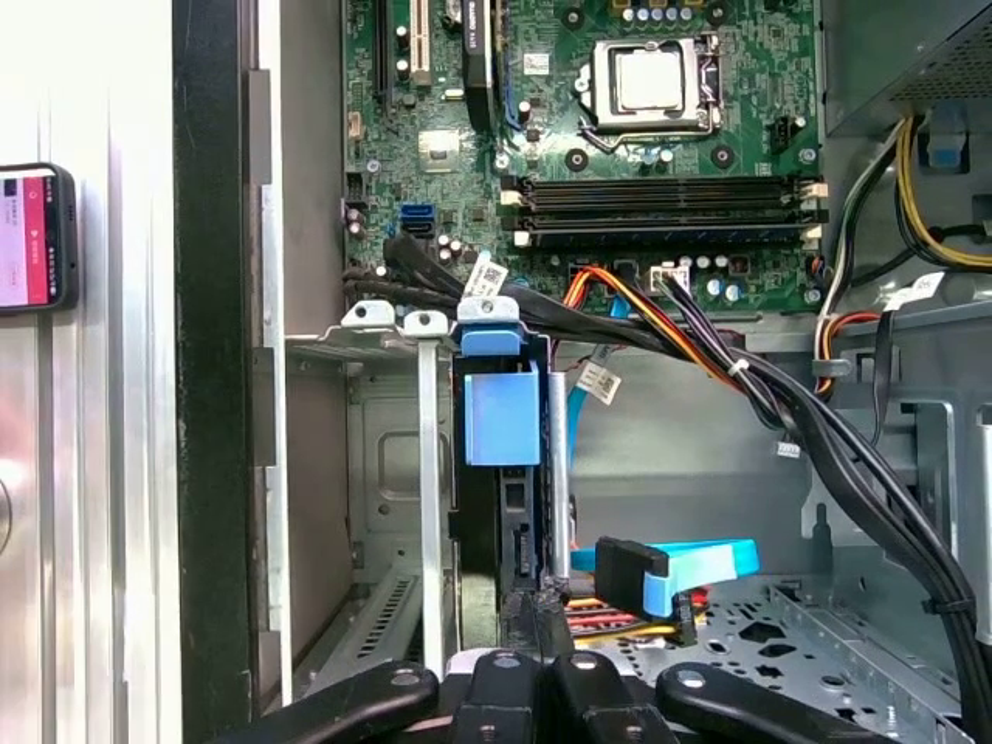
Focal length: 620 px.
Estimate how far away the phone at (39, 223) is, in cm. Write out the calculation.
Real span ~ 7.8 cm
Endpoints: (39, 165), (39, 310)
Apparent span = 310 - 165 = 145 px
Depth = focal length * real span / apparent span = 620 * 7.8 / 145 = 33.4 cm
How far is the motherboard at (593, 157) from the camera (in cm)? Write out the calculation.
Real span ~ 24.4 cm
Endpoints: (346, 157), (820, 157)
Apparent span = 820 - 346 = 474 px
Depth = focal length * real span / apparent span = 620 * 24.4 / 474 = 31.9 cm
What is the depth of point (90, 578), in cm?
33.6
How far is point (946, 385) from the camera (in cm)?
22.6
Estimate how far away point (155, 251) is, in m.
0.337
